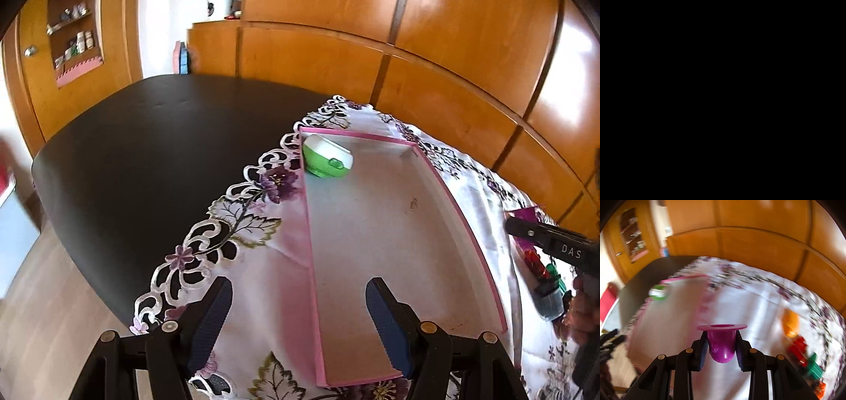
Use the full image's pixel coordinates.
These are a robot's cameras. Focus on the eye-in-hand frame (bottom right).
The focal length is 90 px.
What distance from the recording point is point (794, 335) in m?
0.173

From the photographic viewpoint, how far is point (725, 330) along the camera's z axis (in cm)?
9.3

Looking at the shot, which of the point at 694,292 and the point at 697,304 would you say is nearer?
the point at 697,304

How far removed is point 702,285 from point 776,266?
12.38 inches

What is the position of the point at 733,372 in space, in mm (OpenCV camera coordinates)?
(23, 121, 145)

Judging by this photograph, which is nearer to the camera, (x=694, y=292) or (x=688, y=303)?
(x=688, y=303)

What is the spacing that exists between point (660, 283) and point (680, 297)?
0.637 feet

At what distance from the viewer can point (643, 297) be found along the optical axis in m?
0.318

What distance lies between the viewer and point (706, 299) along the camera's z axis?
25.8cm

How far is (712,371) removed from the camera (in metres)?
0.147

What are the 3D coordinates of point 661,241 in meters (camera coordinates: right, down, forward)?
(-1.156, -1.273, 1.220)

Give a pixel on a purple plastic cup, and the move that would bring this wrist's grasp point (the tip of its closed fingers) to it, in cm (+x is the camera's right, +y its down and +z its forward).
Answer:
(722,347), offset (0.0, 0.5, -3.7)

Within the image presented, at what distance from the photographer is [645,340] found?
189 mm

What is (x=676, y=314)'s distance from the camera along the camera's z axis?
23.3 cm

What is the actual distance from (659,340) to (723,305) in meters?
0.186

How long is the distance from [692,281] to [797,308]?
34.2 centimetres

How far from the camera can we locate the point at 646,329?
8.28 inches

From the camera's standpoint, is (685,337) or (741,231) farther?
(741,231)
